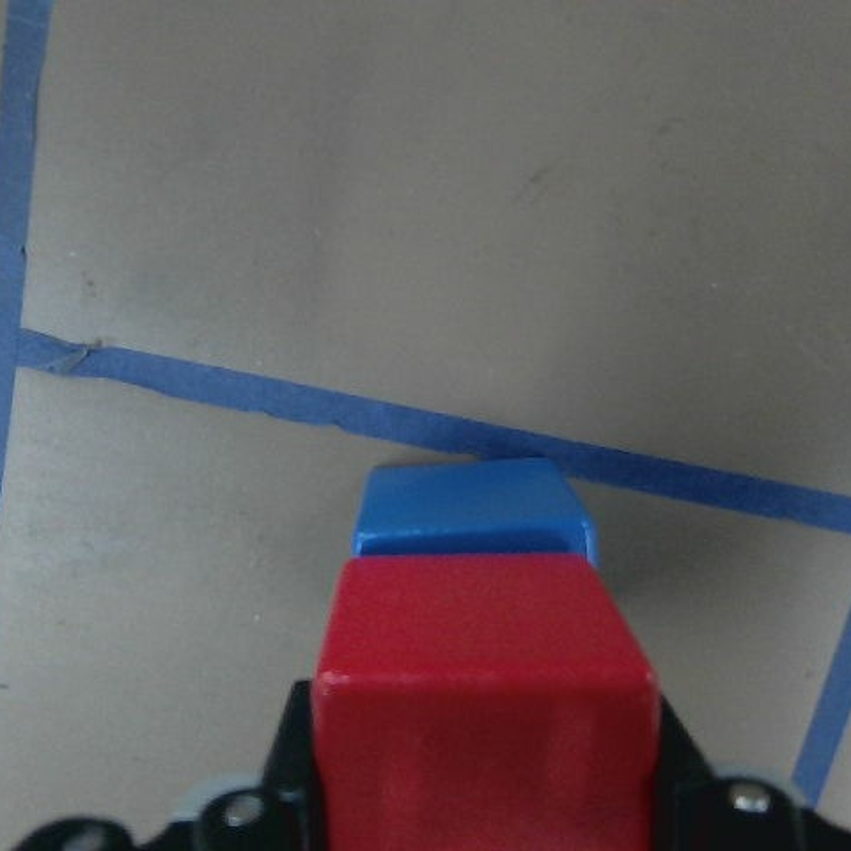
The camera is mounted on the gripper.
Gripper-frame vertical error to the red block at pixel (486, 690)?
Up by 24mm.

